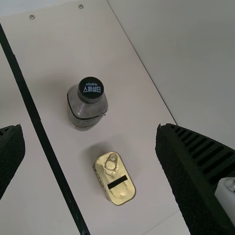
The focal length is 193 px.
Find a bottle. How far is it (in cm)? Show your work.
Pixel: (86, 105)
Edge pixels: (67, 108), (106, 97)
Apparent size = sqrt((106 - 67)^2 + (108 - 97)^2) = 41 px
Actual size: about 6.8 cm
Distance = focal length * actual size / apparent size = 193 * 6.8 / 41 = 32.0 cm
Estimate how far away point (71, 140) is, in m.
0.43
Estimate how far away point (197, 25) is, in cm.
35.0
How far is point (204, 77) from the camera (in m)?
0.38
